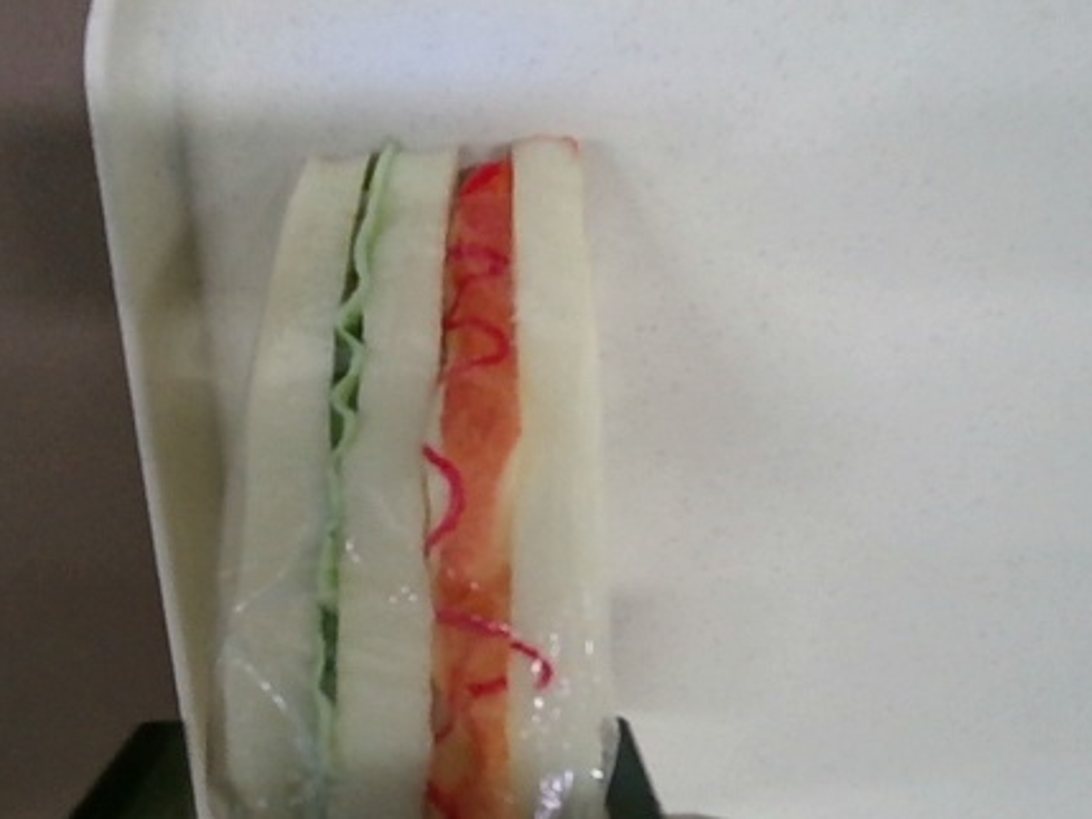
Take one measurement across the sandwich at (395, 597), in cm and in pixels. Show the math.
Real size ≈ 5.4 cm
Opposite edges: (225, 604), (606, 589)
Apparent size = √((606 − 225)² + (604 − 589)²) = 381 px
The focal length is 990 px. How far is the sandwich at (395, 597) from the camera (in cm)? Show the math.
Depth = focal length × real size / apparent size = 990 × 5.4 / 381 = 14.0 cm
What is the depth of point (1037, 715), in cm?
21.1
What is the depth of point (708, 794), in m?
0.218
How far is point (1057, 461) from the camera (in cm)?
19.0
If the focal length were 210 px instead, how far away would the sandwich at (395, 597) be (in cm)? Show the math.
Depth = focal length × real size / apparent size = 210 × 5.4 / 381 = 3.0 cm
